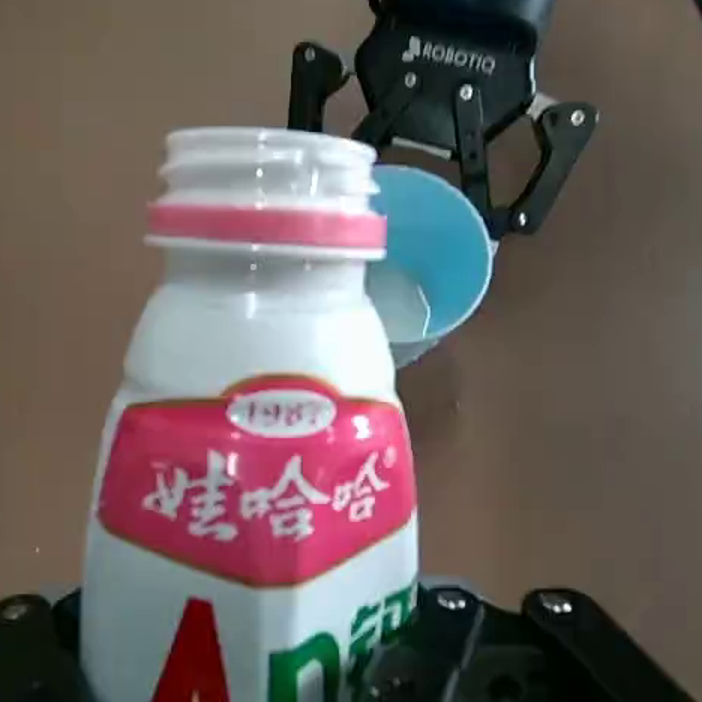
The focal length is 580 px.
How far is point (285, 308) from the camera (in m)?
0.083
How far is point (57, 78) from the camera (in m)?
0.353
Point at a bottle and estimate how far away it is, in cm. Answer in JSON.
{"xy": [258, 479], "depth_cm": 7.5}
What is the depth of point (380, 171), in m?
0.240
